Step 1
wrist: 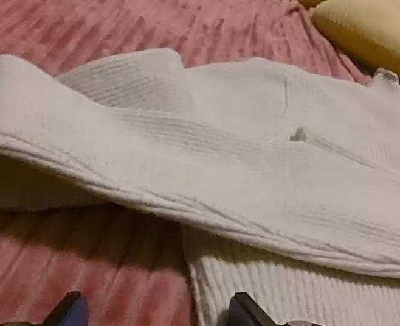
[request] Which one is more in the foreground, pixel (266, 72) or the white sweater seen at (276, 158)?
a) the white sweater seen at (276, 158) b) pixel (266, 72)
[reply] a
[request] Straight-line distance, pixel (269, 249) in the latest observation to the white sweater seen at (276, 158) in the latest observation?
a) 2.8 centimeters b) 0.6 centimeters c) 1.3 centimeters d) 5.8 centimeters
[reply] d
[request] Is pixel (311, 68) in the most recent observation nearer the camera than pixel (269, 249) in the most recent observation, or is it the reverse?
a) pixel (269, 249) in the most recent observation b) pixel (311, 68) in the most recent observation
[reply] a
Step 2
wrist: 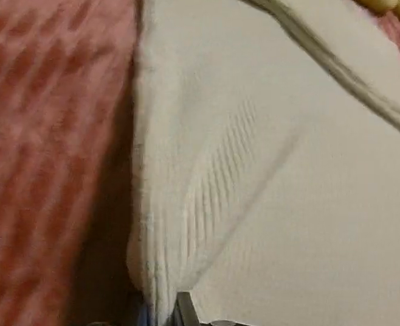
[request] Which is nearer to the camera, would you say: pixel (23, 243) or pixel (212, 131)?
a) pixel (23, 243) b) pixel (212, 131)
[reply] a
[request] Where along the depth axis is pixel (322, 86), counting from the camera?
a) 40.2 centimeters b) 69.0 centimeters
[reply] a
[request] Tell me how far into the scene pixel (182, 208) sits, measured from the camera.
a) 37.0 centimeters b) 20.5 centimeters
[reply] b
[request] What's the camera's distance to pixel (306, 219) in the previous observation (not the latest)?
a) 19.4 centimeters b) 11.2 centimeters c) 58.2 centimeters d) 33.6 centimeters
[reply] a
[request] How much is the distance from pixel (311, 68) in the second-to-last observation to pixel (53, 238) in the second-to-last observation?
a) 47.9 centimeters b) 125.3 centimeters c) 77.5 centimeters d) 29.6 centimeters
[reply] d
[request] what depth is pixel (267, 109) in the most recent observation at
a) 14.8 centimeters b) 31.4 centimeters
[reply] b
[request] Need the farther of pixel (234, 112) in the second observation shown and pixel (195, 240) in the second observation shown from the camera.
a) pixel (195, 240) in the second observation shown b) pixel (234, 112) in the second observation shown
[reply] b
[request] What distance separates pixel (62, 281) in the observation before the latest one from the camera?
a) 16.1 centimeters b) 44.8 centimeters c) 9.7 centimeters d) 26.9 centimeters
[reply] a
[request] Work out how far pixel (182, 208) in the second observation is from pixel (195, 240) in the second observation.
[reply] 1.5 centimeters.
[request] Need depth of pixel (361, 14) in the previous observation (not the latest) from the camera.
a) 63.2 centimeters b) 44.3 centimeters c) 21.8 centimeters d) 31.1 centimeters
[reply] b
